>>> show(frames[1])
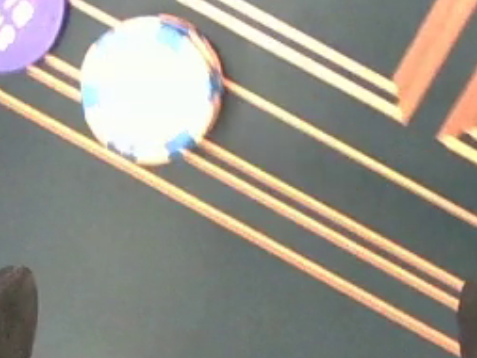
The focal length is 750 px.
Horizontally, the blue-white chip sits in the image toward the left.
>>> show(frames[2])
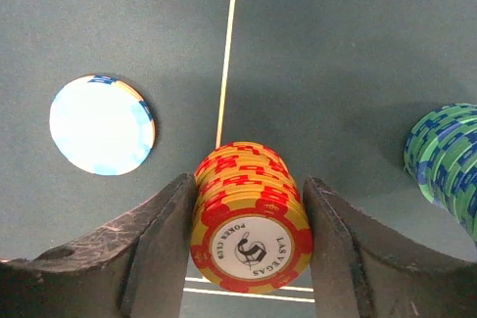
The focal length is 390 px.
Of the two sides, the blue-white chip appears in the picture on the left.
